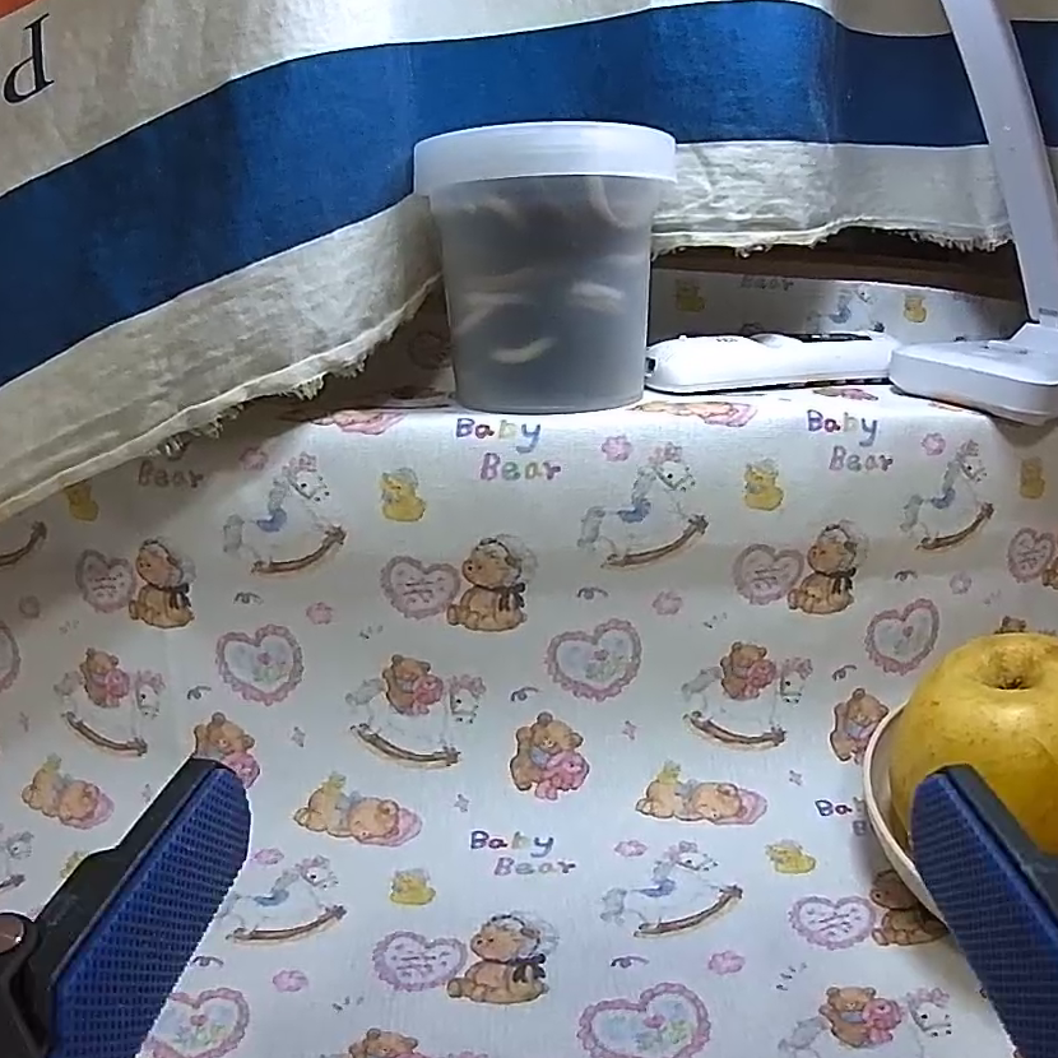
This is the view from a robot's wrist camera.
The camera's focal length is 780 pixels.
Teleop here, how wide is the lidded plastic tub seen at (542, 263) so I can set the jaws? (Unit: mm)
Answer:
I'd estimate 80 mm.
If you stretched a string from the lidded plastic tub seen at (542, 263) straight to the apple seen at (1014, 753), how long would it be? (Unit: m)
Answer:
I'd say 0.225 m.
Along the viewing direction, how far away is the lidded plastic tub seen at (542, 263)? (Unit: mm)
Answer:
Approximately 269 mm.
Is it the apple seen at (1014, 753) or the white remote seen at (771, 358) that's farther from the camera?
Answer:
That would be the white remote.
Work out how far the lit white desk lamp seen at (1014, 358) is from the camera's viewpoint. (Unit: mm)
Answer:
Close to 308 mm.
